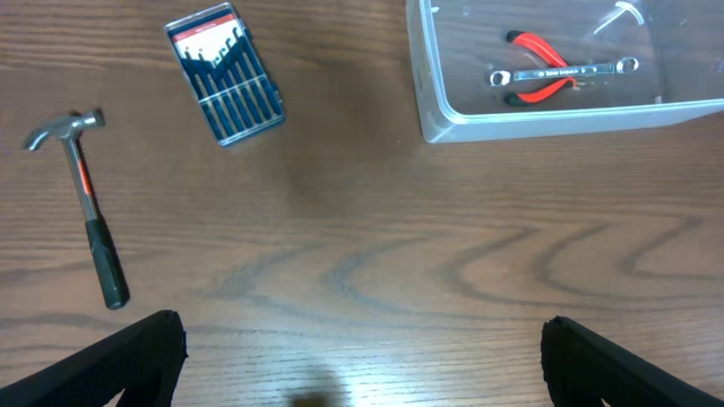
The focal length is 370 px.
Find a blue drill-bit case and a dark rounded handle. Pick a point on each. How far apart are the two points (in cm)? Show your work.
Blue drill-bit case: at (234, 88), depth ≈ 35.2 cm
Dark rounded handle: at (114, 287), depth ≈ 31.9 cm
Gap across the image ≈ 20.7 cm
Depth gap = 35.2 - 31.9 = 3.3 cm
Distance = sqrt(gap across the image^2 + depth gap^2) = sqrt(20.7^2 + 3.3^2) = 21.0 cm
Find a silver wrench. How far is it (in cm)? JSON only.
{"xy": [627, 66], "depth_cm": 41.5}
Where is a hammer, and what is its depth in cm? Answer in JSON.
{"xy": [66, 128], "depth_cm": 33.6}
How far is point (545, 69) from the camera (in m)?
0.394
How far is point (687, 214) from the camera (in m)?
0.399
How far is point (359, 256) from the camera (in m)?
0.354
